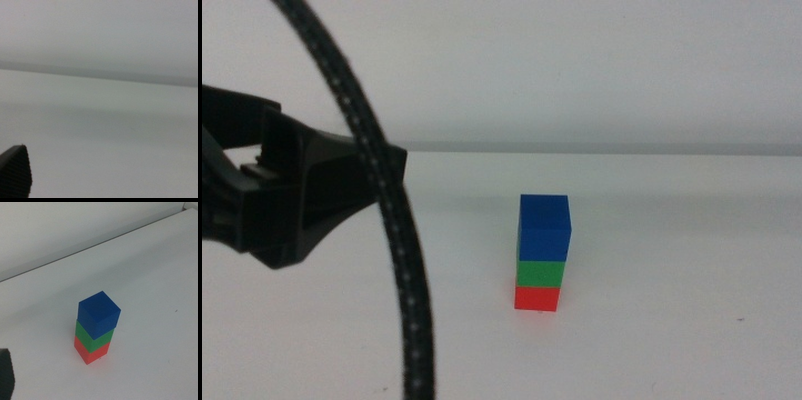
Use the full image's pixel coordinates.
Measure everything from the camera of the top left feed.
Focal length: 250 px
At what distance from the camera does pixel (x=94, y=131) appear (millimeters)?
489 mm
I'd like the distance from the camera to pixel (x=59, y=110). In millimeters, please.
531 mm
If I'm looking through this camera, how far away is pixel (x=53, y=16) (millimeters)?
565 mm
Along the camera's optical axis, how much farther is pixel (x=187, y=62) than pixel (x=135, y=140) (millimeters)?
134 mm
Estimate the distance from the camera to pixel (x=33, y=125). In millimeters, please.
498 mm
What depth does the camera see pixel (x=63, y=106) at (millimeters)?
539 mm
